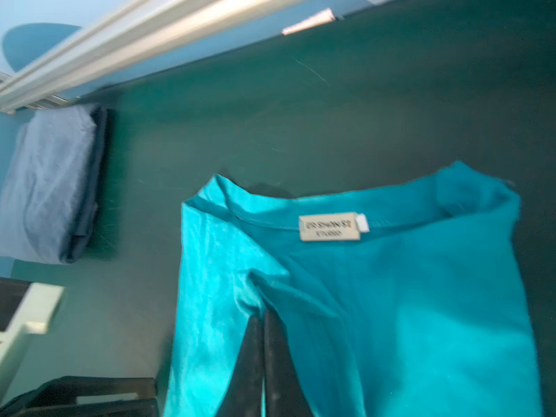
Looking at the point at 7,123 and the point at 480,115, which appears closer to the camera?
the point at 480,115

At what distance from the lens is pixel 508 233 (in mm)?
114

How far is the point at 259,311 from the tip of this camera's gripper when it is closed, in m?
0.05

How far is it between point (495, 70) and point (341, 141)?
0.273ft

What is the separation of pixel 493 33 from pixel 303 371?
0.20 metres

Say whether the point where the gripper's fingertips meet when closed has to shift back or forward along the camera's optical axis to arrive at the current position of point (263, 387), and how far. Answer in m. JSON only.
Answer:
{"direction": "back", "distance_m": 0.027}

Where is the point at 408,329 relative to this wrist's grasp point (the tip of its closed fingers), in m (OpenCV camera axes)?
(0.071, 0.007, 0.023)

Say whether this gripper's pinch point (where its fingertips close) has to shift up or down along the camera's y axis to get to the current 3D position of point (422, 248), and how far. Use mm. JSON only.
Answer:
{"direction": "up", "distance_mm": 28}

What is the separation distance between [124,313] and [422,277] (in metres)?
0.28

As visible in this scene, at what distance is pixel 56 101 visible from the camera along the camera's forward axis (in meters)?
0.42

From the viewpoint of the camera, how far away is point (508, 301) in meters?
0.11

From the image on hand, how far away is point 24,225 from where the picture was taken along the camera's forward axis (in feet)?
0.92

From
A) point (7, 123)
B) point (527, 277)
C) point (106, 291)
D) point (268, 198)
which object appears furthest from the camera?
point (7, 123)

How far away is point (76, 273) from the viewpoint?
306 millimetres

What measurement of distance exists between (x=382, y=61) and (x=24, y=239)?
43.6cm

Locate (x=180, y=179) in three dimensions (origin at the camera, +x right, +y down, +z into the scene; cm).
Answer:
(-10.3, -2.9, 23.4)

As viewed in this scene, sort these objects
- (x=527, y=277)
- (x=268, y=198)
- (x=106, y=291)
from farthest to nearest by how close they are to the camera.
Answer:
(x=106, y=291), (x=268, y=198), (x=527, y=277)

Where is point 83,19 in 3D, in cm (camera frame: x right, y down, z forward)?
(-22.8, -20.7, 24.3)

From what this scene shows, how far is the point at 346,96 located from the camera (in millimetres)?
168

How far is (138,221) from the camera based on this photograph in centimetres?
25.7

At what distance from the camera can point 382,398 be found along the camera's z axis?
0.388ft

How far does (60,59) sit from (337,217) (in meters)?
0.34

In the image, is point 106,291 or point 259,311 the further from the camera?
point 106,291

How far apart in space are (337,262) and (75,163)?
1.125 feet

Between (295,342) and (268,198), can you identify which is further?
(268,198)

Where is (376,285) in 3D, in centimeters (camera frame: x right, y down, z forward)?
(5.2, 3.8, 13.2)

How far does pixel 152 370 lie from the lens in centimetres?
21.5
